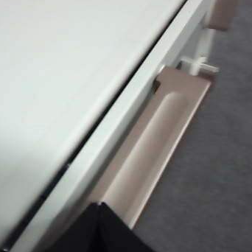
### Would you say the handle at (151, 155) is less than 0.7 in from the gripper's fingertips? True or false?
false

